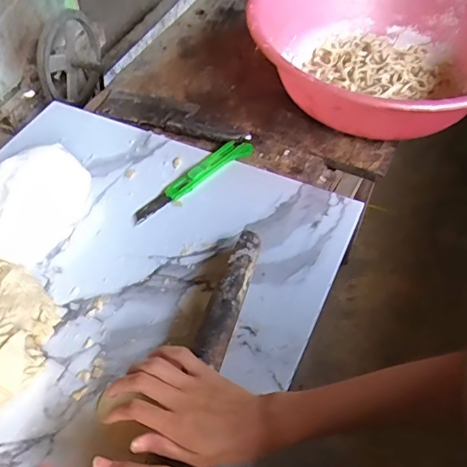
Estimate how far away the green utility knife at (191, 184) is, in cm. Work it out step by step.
Opposite edges: (134, 213), (250, 142)
Actual size across the line of sight ≈ 18.3 cm
Size in the image = √((250 − 134)² + (213 − 142)²) = 136 px
Focal length ≈ 460 px
Depth = focal length × actual size ÷ size in the image = 460 × 18.3 ÷ 136 = 61.9 cm
